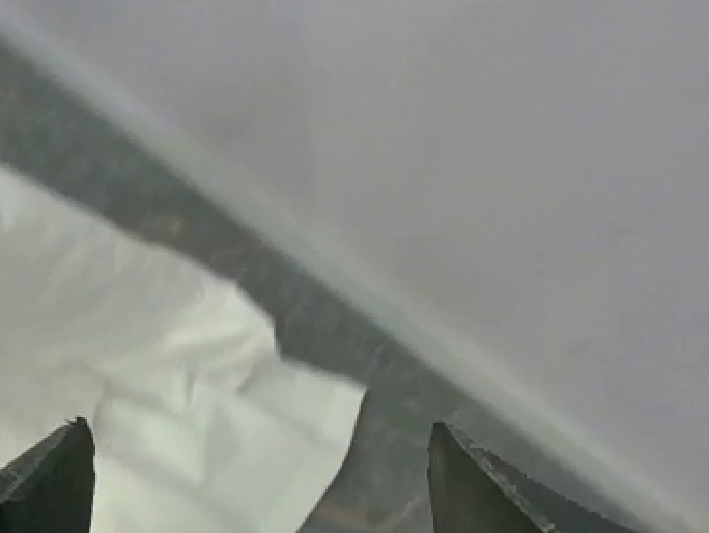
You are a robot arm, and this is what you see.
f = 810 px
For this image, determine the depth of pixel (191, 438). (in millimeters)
Looks like 554mm.
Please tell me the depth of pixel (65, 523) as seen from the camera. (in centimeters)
Roughly 12.2cm from the viewpoint.
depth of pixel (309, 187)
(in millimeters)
It's about 651mm away.
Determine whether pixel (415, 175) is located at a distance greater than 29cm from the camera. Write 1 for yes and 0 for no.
1
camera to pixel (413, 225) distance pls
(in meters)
I'd say 0.617m.
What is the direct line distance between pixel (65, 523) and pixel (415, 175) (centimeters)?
They're about 48.2cm apart.
